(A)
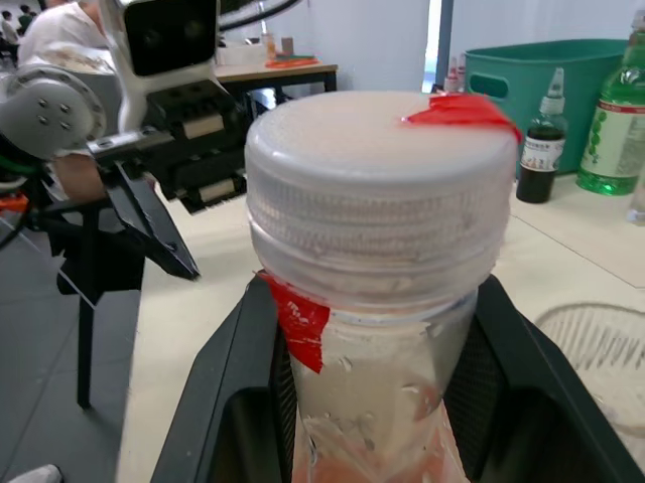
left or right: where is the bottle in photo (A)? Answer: right
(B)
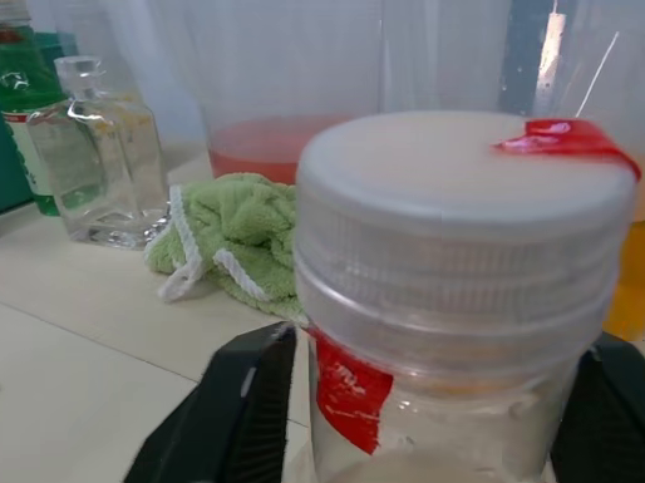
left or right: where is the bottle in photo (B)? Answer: left
